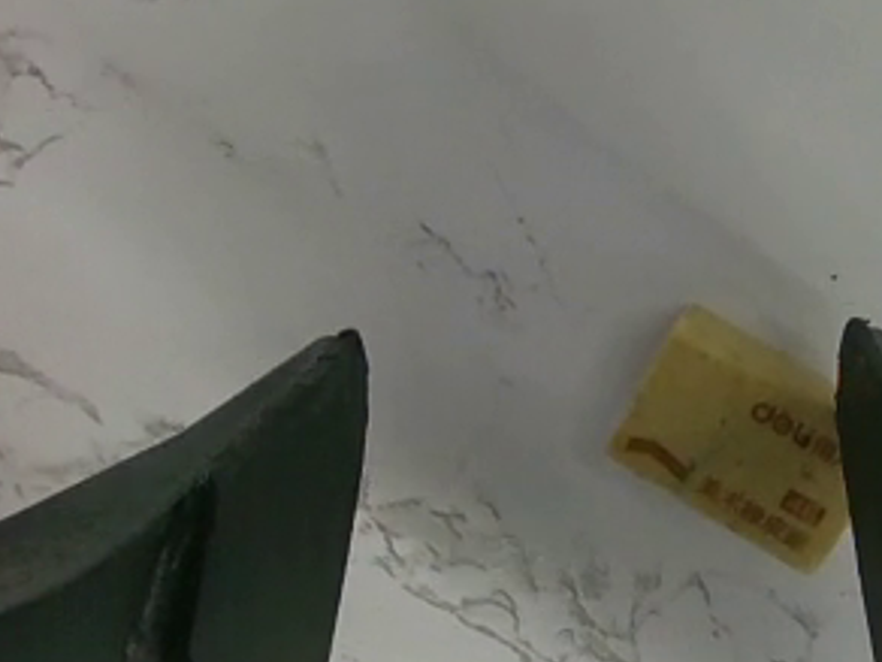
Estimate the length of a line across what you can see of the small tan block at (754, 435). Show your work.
Actual size ~ 2.3 cm
Edges: (708, 516), (796, 364)
Size in the image = sqrt((796 - 708)**2 + (516 - 364)**2) = 176 px
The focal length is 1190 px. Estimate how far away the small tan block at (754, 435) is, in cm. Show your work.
Distance from the camera = focal length * actual size / size in the image = 1190 * 2.3 / 176 = 15.6 cm
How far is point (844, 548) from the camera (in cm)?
16.5
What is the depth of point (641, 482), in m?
0.17
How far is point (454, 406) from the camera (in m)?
0.18
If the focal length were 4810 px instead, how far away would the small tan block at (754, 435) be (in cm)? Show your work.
Distance from the camera = focal length * actual size / size in the image = 4810 * 2.3 / 176 = 62.9 cm
